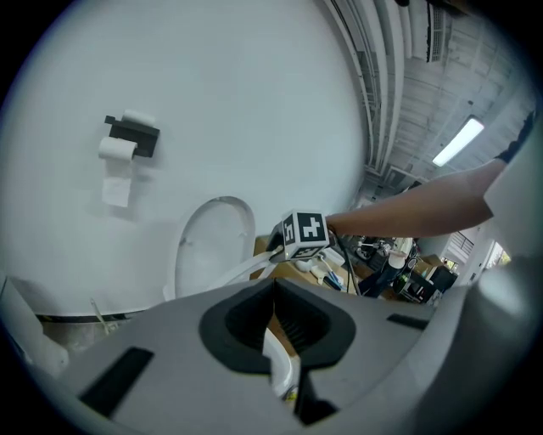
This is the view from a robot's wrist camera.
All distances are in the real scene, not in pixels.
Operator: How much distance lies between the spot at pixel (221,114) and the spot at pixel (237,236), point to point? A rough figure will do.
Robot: about 20 inches
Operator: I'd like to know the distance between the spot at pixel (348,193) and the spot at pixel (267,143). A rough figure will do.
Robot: about 104 inches
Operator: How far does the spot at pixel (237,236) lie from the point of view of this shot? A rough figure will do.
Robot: about 22 inches
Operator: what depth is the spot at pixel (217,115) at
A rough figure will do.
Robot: about 15 inches
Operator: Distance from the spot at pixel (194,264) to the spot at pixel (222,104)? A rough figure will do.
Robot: about 24 inches
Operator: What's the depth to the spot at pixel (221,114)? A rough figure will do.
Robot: about 16 inches
